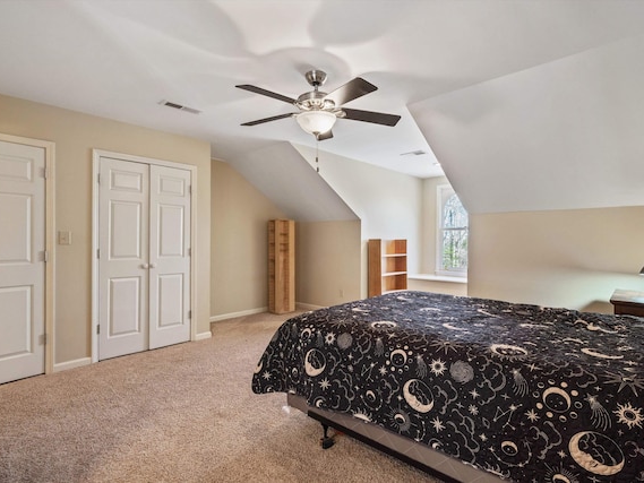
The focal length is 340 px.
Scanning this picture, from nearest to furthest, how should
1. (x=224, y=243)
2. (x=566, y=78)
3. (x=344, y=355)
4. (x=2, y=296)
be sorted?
(x=344, y=355)
(x=566, y=78)
(x=2, y=296)
(x=224, y=243)

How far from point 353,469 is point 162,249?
3.20m

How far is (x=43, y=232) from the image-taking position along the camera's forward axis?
328cm

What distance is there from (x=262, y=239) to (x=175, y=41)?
12.8 ft

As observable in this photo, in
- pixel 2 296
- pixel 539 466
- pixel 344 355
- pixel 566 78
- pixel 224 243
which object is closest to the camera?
pixel 539 466

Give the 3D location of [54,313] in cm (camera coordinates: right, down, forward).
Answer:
(-254, 69, 333)

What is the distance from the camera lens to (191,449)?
207cm

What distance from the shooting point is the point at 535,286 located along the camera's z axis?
153 inches

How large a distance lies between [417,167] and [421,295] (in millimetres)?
3310

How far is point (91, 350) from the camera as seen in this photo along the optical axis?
352 cm

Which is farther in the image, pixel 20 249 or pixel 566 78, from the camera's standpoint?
pixel 20 249

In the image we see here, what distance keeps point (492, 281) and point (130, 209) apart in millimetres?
4398

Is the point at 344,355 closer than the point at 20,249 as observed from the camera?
Yes

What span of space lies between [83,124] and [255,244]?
2.91 meters

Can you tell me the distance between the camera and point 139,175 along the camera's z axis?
385cm

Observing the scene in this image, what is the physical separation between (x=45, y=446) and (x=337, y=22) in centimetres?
310

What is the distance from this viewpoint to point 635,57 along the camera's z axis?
2.11 meters

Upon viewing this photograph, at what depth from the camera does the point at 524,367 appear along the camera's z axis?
4.41ft

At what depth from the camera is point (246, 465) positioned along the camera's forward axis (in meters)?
1.91

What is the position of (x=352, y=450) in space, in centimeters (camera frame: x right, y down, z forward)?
(19, 126, 202)

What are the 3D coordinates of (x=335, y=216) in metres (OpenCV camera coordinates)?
(0.23, -0.42, 5.60)

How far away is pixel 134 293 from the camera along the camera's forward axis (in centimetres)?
382

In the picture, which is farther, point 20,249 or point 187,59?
point 20,249
